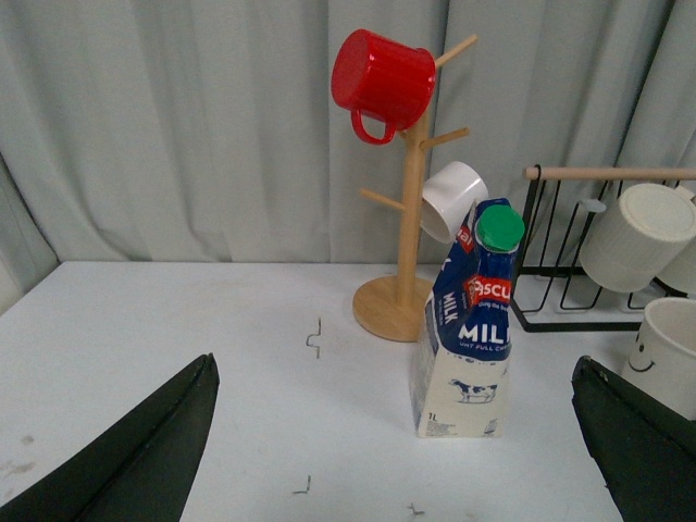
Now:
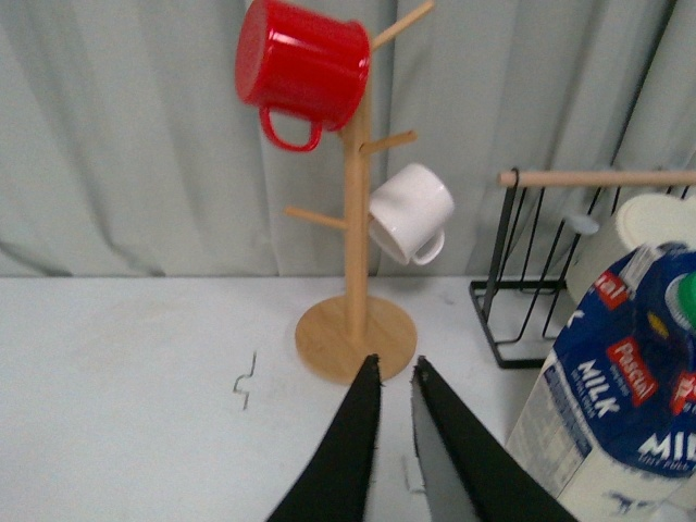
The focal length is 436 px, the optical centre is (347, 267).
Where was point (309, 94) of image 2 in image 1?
[391, 100]
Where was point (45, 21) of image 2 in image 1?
[170, 48]
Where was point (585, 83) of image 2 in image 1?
[592, 98]
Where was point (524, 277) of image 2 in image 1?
[542, 264]
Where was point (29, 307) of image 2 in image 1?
[122, 283]
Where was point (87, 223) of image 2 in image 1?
[176, 211]
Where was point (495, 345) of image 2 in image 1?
[521, 313]
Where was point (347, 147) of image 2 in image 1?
[410, 143]
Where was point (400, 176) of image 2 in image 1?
[446, 170]
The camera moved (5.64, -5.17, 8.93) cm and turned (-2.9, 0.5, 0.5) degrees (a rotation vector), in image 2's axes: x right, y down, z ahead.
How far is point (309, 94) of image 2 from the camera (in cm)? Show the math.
In image 1: (391, 100)
Lens distortion: small
With the camera's turn undone = (391, 100) rotated by (2.9, -0.5, -0.5) degrees = (386, 74)
Parallax in x = 386 - 309 = 77 px
Pixels from centre = 386 - 347 = 39 px
Depth = (focal length * move right - pixels from centre * move ahead) / parallax = (436 * 5.64 - 39 * 8.93) / 77 = (2459.04 - 348.27) / 77 = 2110.77 / 77 = 27.4 cm
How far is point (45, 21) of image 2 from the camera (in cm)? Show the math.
In image 1: (170, 48)
Lens distortion: small
With the camera's turn undone = (170, 48) rotated by (2.9, -0.5, -0.5) degrees = (159, 20)
Parallax in x = 159 - 45 = 114 px
Pixels from centre = 159 - 347 = -188 px
Depth = (focal length * move right - pixels from centre * move ahead) / parallax = (436 * 5.64 - (-188) * 8.93) / 114 = (2459.04 - (-1678.84)) / 114 = 4137.88 / 114 = 36.3 cm
